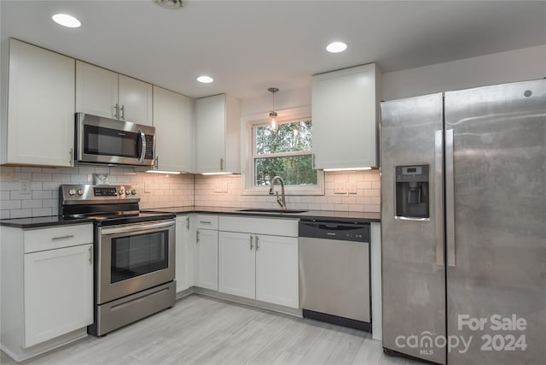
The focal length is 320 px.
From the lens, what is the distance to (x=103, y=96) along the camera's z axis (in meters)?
2.87

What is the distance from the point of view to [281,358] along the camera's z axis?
2154 millimetres

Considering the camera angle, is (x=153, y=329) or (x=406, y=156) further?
(x=153, y=329)

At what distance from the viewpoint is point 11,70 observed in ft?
7.52

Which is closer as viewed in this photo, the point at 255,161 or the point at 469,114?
the point at 469,114

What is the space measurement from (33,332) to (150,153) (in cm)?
177

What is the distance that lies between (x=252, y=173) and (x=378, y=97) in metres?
1.75

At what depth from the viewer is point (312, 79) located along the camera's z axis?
309cm

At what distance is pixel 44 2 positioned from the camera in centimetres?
185

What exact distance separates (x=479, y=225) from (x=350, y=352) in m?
1.22

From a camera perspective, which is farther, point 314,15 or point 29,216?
point 29,216

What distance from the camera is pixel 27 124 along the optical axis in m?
2.38

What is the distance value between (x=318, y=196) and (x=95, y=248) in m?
2.12

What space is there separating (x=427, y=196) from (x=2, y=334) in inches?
125

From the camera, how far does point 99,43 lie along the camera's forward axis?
2.39 meters

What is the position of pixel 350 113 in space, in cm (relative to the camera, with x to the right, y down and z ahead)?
(70, -62, 286)

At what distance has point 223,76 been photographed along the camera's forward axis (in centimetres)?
312

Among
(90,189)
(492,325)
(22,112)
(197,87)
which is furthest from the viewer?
(197,87)

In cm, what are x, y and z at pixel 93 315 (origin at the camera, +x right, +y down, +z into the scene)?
(-141, 104, 248)

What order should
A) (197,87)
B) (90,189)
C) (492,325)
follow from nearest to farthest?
(492,325) → (90,189) → (197,87)

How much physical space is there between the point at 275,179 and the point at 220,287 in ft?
4.16

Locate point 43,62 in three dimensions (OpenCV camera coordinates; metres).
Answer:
(-1.78, -0.93, 2.46)

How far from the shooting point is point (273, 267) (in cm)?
295
